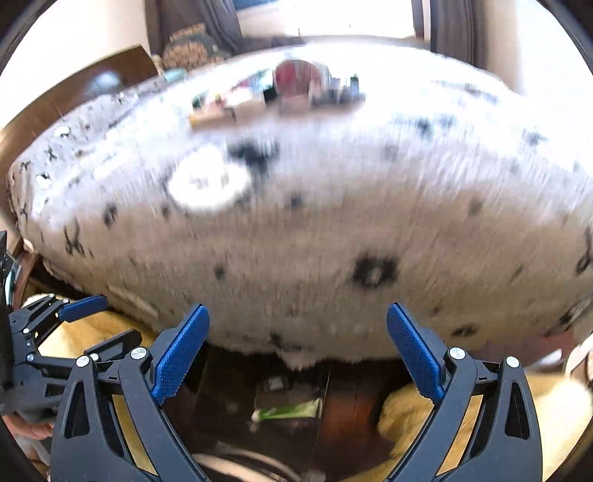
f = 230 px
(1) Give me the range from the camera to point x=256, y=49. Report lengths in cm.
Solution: about 117.6 cm
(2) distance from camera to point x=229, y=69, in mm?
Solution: about 691 mm
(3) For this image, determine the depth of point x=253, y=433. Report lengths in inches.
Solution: about 14.4 in
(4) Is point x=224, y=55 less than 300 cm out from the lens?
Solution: yes
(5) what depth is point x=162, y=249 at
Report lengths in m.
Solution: about 0.156 m
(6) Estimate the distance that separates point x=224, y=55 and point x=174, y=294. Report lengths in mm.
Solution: about 1816 mm
